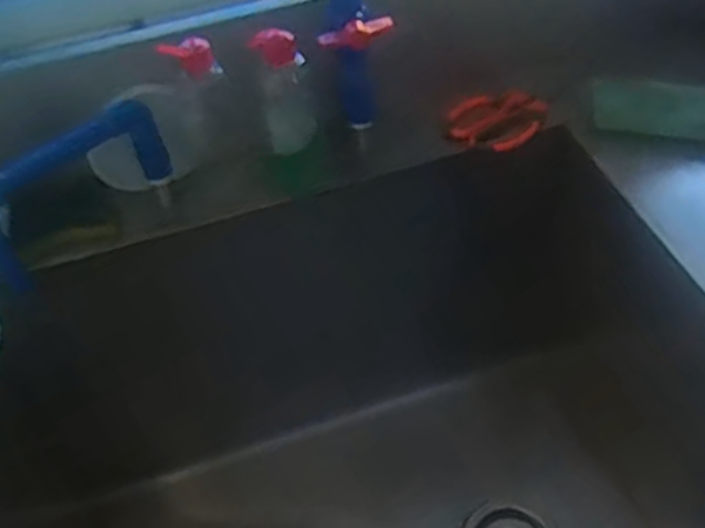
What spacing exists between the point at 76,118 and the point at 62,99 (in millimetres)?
20

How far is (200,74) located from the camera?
70.8 centimetres

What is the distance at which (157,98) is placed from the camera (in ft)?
2.37

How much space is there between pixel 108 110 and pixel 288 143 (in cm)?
15.8

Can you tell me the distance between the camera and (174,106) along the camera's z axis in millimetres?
730

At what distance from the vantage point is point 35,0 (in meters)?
0.79

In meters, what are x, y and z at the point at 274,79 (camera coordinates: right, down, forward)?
(-0.068, -0.163, 0.711)

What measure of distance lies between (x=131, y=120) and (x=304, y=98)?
0.508 ft

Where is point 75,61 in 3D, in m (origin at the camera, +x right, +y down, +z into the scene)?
(-0.242, -0.177, 0.711)

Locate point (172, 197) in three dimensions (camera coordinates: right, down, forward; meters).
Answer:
(-0.173, -0.064, 0.785)

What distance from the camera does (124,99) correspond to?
71.5 cm

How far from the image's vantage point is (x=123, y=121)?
72.0 cm

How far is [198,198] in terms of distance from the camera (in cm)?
79.1

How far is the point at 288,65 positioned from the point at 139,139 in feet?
0.50

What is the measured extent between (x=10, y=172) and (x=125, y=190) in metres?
0.13

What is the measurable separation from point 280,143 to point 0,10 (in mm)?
302

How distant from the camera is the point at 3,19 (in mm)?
769

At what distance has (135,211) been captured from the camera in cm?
78.0
